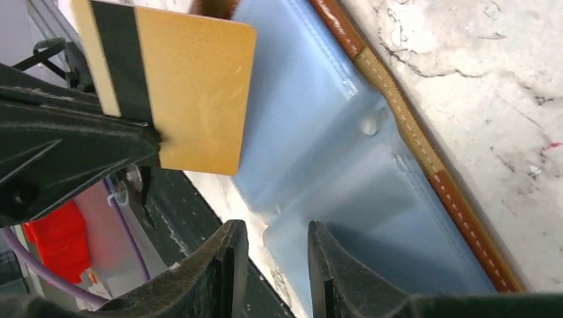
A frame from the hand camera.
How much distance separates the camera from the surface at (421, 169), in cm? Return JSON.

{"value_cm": 11.3}

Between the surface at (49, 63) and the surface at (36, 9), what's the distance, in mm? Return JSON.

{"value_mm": 170}

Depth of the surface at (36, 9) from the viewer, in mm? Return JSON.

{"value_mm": 516}

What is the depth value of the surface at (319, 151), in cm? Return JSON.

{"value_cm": 14.0}

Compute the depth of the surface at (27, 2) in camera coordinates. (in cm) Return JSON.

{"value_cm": 54.3}

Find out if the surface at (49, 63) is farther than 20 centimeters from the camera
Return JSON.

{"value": true}

